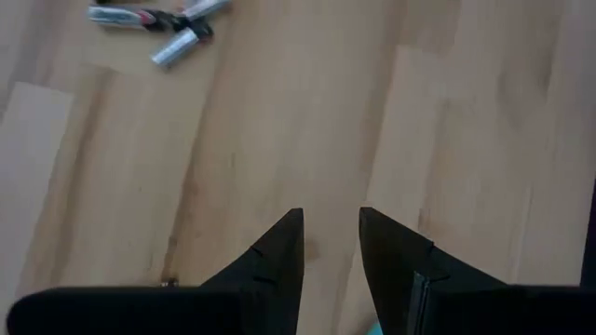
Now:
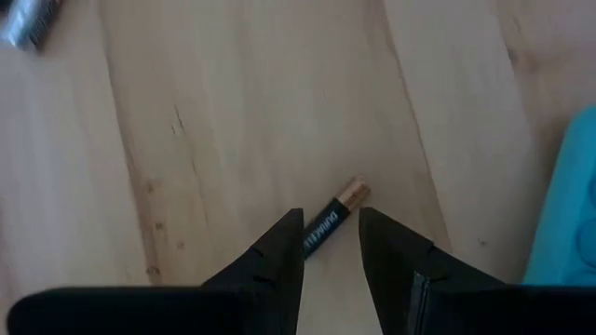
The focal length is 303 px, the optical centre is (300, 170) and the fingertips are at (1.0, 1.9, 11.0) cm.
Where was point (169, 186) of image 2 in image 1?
[207, 196]
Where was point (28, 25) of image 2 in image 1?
[171, 57]
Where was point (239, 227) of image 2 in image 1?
[239, 240]
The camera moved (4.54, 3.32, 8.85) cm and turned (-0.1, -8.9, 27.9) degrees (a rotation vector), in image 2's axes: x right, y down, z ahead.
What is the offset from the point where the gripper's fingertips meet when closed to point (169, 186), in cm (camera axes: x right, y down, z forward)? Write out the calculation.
In image 1: (207, 196)
Lens distortion: small
Corrected for the turn = (207, 196) rotated by (0.1, 8.9, -27.9) degrees = (277, 223)
Parallax in x = 277 - 169 = 108 px
Pixels from centre = 277 - 300 = -23 px
Depth = (focal length · move right - pixels from centre · move ahead) / parallax = (303 · 4.54 - (-23) · 8.85) / 108 = (1375.62 - (-203.55)) / 108 = 1579.17 / 108 = 14.6 cm
Right of the camera = (x - centre x) · depth / focal length = (169 - 300) · 14.6 / 303 = -6.3 cm
Down from the camera = (y - centre y) · depth / focal length = (186 - 170) · 14.6 / 303 = 0.8 cm
From the fingertips = (right, down, depth) - fingertips = (-6.3, 0.8, 14.6) - (1.0, 1.9, 11.0) = (-7.3, -1.1, 3.6) cm
Between the fingers? no
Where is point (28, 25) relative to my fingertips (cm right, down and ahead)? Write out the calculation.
In image 1: (171, 57)
Lens distortion: small
Corrected for the turn = (171, 57) rotated by (0.1, 8.9, -27.9) degrees = (187, 122)
Parallax in x = 187 - 28 = 159 px
Pixels from centre = 187 - 300 = -113 px
Depth = (focal length · move right - pixels from centre · move ahead) / parallax = (303 · 4.54 - (-113) · 8.85) / 159 = (1375.62 - (-1000.05)) / 159 = 2375.67 / 159 = 14.9 cm
Right of the camera ≈ -13.5 cm
Down from the camera ≈ -7.3 cm
From the fingertips = (right, down, depth) - fingertips = (-13.5, -7.3, 14.9) - (1.0, 1.9, 11.0) = (-14.5, -9.2, 3.9) cm
Between the fingers? no
